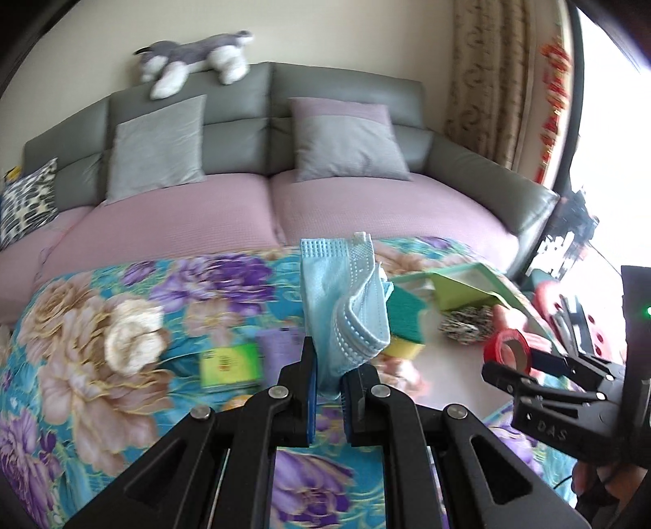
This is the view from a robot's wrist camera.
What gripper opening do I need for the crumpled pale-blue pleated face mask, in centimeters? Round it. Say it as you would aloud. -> Four centimetres.
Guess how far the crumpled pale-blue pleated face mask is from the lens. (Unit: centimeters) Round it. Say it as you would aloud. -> Ten centimetres.
